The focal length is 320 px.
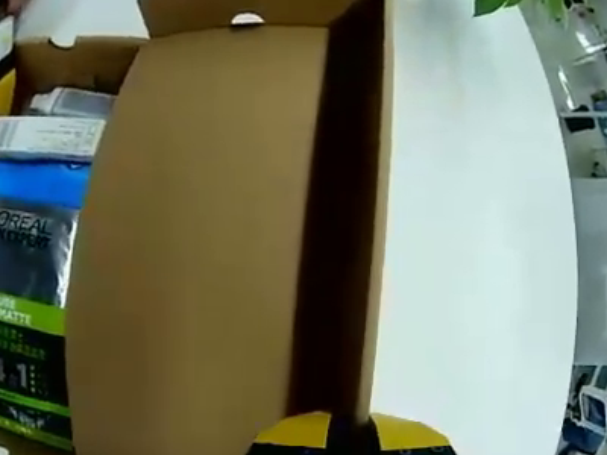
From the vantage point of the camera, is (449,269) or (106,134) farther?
(449,269)

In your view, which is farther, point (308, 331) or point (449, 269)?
point (449, 269)

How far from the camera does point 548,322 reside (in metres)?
0.426

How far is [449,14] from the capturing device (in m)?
0.472

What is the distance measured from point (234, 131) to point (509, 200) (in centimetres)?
43.3

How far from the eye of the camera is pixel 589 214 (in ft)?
1.797

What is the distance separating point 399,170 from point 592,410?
2.163 meters

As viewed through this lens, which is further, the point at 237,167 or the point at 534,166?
the point at 534,166

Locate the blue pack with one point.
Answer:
(12, 294)

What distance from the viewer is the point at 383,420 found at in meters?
0.088

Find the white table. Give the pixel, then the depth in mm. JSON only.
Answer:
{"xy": [466, 281], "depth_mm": 357}

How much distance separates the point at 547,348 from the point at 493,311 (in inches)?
7.96

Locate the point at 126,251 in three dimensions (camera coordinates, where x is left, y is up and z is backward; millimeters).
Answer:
(92, -9, -148)

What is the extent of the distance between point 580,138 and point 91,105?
391.3 centimetres

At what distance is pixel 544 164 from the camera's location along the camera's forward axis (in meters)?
0.496

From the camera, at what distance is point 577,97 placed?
2763 mm

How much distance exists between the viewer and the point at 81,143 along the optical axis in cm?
18.1

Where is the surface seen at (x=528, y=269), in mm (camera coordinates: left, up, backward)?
(-358, -57, -417)

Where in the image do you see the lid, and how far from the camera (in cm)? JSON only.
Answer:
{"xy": [210, 234], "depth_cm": 15.2}

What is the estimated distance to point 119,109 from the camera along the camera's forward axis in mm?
168
